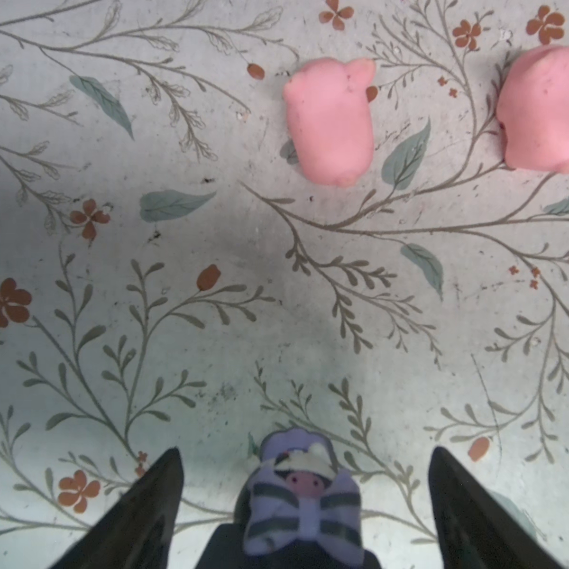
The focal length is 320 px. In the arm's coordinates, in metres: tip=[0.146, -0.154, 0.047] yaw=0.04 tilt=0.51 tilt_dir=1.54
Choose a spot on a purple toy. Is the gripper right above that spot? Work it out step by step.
Purple toy: at (302, 508)
Spot straight below the gripper: (302, 469)
Error right in the image ≈ 0.000 m
Error up in the image ≈ -0.003 m
Image right, in the arm's axes = (cos(yaw), sin(yaw)) = (cos(0.04), sin(0.04)) = (0.999, 0.040)
Image up, in the arm's axes = (-sin(yaw), cos(yaw)) = (-0.040, 0.999)
Move = error right · image right + error up · image up = 0.000 · (0.999, 0.040) + (-0.003) · (-0.040, 0.999) = (0.000, -0.003) m
New position = tip + move = (0.146, -0.154) + (0.000, -0.003) = (0.146, -0.157) m
Length of the move = √(0.000² + (-0.003)²) = 0.003 m
Lined up (within 0.02 m)? 0.003 < 0.02, so yes
